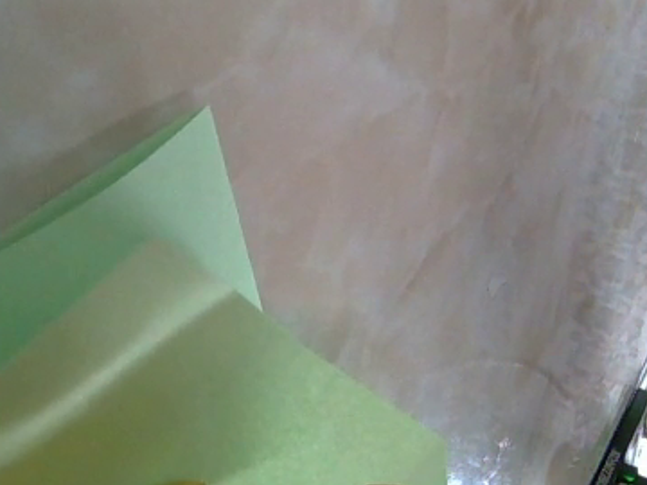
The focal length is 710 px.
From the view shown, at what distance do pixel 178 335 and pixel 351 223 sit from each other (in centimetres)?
4.5

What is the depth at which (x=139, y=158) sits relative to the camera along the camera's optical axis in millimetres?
78

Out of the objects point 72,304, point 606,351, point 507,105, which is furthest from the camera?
point 606,351

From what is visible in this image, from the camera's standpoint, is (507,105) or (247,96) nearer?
(247,96)

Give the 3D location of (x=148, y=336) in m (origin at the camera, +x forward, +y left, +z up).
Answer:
(0.081, 0.020, -0.011)

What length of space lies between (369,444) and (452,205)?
5.5cm

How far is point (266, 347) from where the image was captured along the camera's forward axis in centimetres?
10.0

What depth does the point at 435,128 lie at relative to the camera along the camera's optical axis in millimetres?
141

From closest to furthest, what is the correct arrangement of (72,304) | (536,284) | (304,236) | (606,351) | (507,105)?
(72,304)
(304,236)
(507,105)
(536,284)
(606,351)

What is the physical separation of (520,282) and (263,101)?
0.137 meters

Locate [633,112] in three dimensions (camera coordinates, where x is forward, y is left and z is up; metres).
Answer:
(0.293, -0.124, 0.052)

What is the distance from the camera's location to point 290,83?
99 millimetres

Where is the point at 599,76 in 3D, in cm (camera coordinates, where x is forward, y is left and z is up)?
(23.5, -8.9, 5.4)

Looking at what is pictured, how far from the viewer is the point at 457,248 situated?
16.4 cm

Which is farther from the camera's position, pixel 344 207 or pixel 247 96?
pixel 344 207

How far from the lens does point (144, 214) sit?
8.0 centimetres

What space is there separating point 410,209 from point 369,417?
41 mm

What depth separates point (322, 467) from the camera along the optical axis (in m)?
0.117

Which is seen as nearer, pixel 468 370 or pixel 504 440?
pixel 468 370

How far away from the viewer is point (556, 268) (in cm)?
24.2

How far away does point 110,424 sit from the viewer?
0.078m

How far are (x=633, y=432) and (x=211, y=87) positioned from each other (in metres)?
0.461
